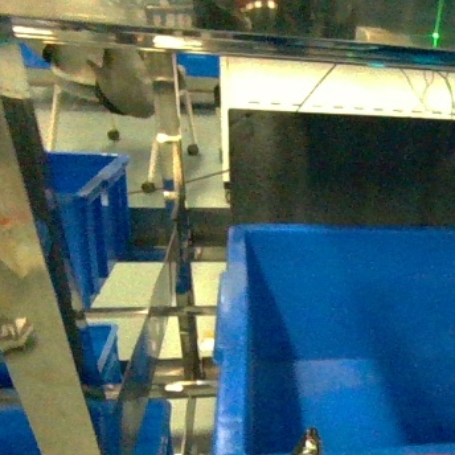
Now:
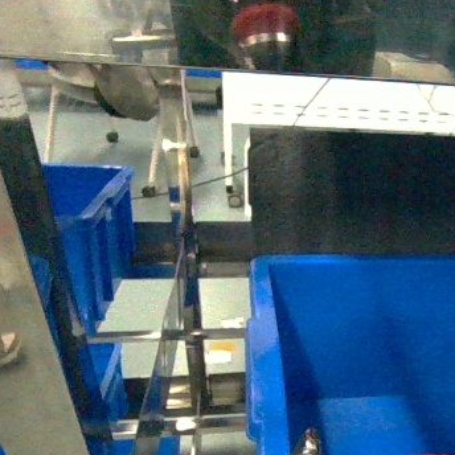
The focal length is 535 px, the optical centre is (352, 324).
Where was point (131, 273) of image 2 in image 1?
[127, 255]
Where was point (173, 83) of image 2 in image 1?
[169, 80]
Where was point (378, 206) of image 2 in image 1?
[347, 180]
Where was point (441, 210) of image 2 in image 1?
[404, 185]
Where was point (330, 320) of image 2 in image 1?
[303, 286]
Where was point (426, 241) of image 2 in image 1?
[392, 213]
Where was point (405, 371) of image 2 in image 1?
[375, 335]
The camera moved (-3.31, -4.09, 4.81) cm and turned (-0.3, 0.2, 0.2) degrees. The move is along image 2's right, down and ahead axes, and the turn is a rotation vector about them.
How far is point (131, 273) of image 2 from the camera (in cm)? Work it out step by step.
Match in image 1: (127, 255)
Lens distortion: small
Without the rotation = (127, 255) rotated by (0.3, -0.2, -0.2) degrees = (124, 253)
Parallax in y = 253 - 273 = -20 px
Pixels from centre = 253 - 324 = -71 px
Depth = (focal length · move down - pixels from centre · move ahead) / parallax = (535 · (-4.09) - (-71) · 4.81) / (-20) = (-2188.15 - (-341.51)) / (-20) = -1846.64 / (-20) = 92.3 cm
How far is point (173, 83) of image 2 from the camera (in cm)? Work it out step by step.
Match in image 1: (169, 80)
Lens distortion: small
Without the rotation = (169, 80) rotated by (0.3, -0.2, -0.2) degrees = (166, 77)
Parallax in x = 166 - 173 = -7 px, too small to triangulate
Estimated depth ≈ 79.8 cm
